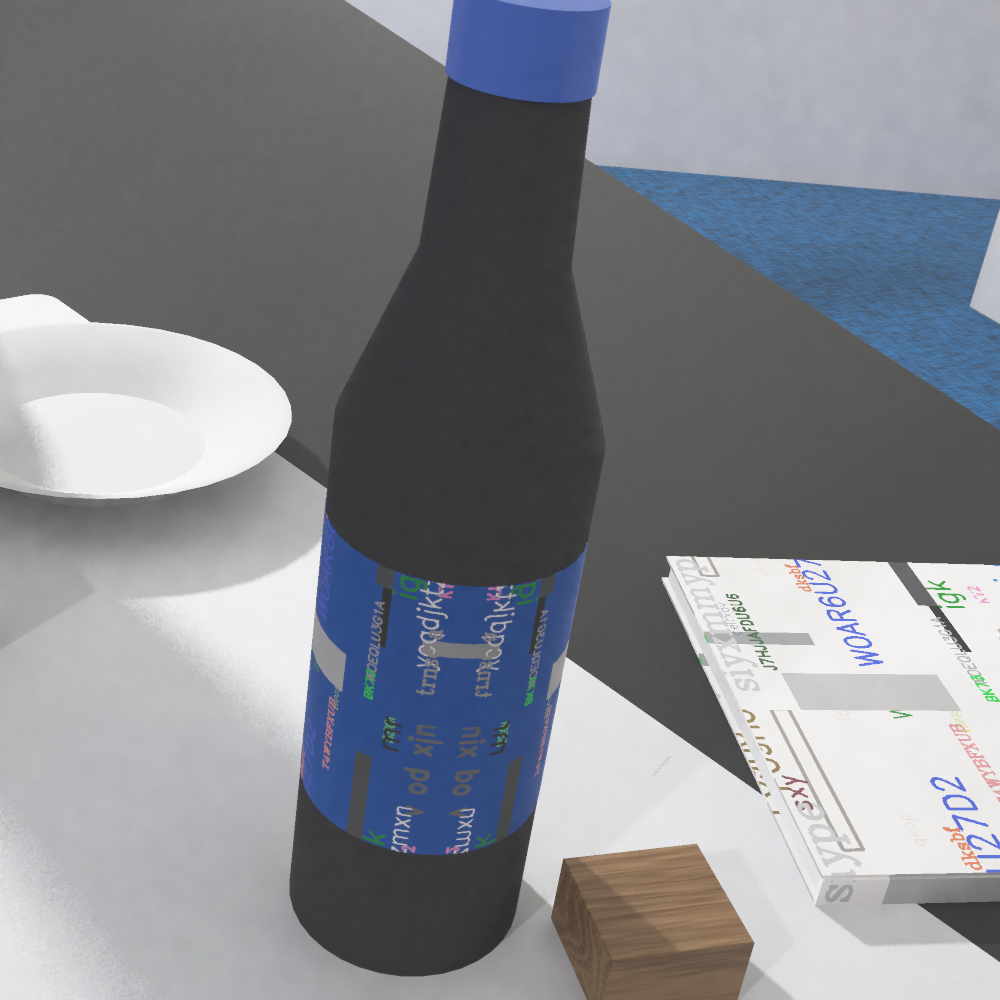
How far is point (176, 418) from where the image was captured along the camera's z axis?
60.8 cm

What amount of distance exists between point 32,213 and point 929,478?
0.462 metres

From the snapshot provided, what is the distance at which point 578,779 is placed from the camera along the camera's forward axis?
0.456 metres

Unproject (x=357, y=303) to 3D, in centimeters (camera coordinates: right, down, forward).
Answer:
(-6.9, -9.5, 74.5)

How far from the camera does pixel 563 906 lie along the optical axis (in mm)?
395

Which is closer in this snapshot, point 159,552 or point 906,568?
point 159,552

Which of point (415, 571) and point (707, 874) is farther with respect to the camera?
point (707, 874)

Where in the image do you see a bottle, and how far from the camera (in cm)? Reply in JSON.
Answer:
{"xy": [457, 520], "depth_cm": 31.7}

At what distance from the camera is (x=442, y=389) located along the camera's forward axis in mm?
311

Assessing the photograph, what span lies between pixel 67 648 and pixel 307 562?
0.094m

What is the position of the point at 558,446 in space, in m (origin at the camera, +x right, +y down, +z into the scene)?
(0.012, -0.011, 0.319)

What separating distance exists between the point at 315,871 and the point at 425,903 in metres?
0.029

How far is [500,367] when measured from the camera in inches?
12.18

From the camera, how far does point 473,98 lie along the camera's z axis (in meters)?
0.293

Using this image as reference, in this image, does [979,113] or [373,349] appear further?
[979,113]

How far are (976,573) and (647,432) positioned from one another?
6.14 inches

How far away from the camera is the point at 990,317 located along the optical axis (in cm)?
292.0

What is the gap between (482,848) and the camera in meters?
0.366
